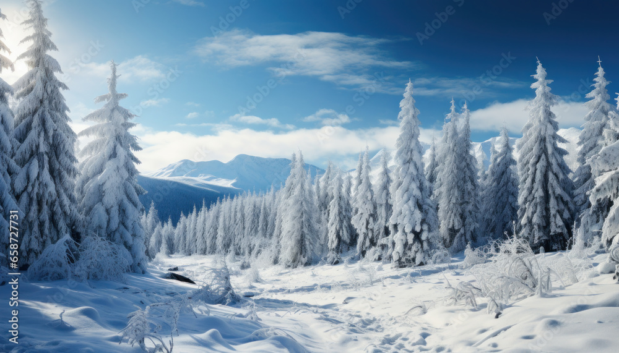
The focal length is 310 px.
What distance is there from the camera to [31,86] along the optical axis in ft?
48.4

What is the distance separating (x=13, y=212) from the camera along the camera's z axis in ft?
37.2

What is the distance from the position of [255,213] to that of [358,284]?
4749 cm

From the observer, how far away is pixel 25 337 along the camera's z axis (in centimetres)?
432

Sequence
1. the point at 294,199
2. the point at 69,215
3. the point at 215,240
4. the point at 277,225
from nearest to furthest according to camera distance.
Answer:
the point at 69,215, the point at 294,199, the point at 277,225, the point at 215,240

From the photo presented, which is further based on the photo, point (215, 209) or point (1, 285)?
point (215, 209)

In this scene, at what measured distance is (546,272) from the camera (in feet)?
24.6

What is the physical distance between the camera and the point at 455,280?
48.3 ft

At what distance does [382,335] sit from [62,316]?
286 inches

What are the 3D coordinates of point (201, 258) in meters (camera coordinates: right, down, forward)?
(-21.38, 16.30, 61.03)

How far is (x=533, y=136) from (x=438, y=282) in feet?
47.8

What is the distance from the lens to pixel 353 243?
42.1 meters

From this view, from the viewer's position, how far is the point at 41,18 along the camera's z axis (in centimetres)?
1455

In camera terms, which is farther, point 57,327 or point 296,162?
point 296,162

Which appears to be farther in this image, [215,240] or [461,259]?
[215,240]

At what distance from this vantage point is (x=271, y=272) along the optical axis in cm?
3444

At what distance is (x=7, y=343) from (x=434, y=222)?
898 inches

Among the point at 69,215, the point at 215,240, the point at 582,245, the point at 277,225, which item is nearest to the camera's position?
the point at 582,245

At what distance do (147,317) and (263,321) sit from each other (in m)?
3.41

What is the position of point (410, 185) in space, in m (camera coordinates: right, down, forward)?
(7.38, 0.68, 22.48)

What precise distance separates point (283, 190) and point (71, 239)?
3129cm

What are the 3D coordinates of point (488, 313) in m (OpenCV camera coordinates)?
(4.30, 3.28, 7.39)

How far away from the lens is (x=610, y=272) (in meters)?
7.60
